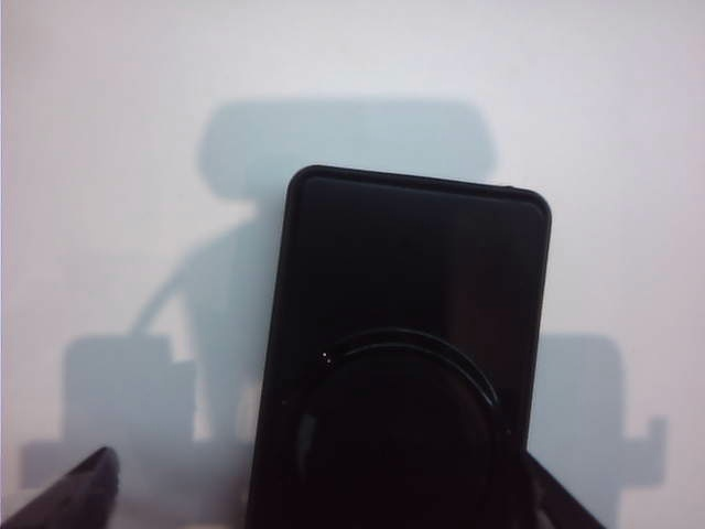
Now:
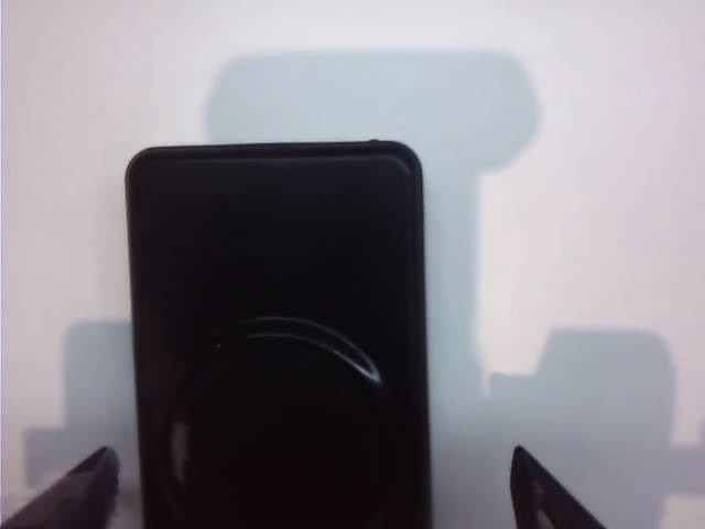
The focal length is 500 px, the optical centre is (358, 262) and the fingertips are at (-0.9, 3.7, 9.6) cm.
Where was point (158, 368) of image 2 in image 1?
[294, 363]
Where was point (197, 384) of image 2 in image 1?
[330, 381]
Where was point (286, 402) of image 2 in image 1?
[409, 406]
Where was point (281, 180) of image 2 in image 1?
[429, 210]
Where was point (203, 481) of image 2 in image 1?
[322, 472]
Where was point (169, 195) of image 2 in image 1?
[326, 209]
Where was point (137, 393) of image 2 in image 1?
[265, 386]
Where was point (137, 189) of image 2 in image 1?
[298, 199]
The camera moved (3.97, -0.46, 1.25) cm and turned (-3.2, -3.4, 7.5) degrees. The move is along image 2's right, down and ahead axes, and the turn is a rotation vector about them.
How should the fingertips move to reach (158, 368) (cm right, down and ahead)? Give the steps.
Same point in image 1: (294, 363)
Lens distortion: small
Without the rotation = (294, 363) rotated by (3.2, 3.4, -7.5) degrees = (336, 339)
Disparity in x = 336 − 158 = 178 px
Pixels from centre = 336 − 358 = -22 px
Depth = (focal length × move right − pixels from centre × move ahead) / disparity = (500 × 3.97 − (-22) × 1.25) / 178 = (1985 − (-27.5)) / 178 = 2012.5 / 178 = 11.3 cm
Right of the camera = (x − centre x) × depth / focal length = (158 − 358) × 11.3 / 500 = -4.5 cm
Down from the camera = (y − centre y) × depth / focal length = (368 − 262) × 11.3 / 500 = 2.4 cm
From the fingertips = (right, down, depth) − fingertips = (-4.5, 2.4, 11.3) − (-0.9, 3.7, 9.6) = (-3.6, -1.3, 1.7) cm
Between the fingers? no
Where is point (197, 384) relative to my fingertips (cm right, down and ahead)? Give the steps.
Same point in image 1: (330, 381)
Lens distortion: small
Without the rotation = (330, 381) rotated by (3.2, 3.4, -7.5) degrees = (374, 353)
Disparity in x = 374 − 197 = 177 px
Pixels from centre = 374 − 358 = 16 px
Depth = (focal length × move right − pixels from centre × move ahead) / disparity = (500 × 3.97 − 16 × 1.25) / 177 = (1985 − 20) / 177 = 1965 / 177 = 11.1 cm
Right of the camera = (x − centre x) × depth / focal length = (197 − 358) × 11.1 / 500 = -3.6 cm
Down from the camera = (y − centre y) × depth / focal length = (384 − 262) × 11.1 / 500 = 2.7 cm
From the fingertips = (right, down, depth) − fingertips = (-3.6, 2.7, 11.1) − (-0.9, 3.7, 9.6) = (-2.7, -1.0, 1.5) cm
Between the fingers? no
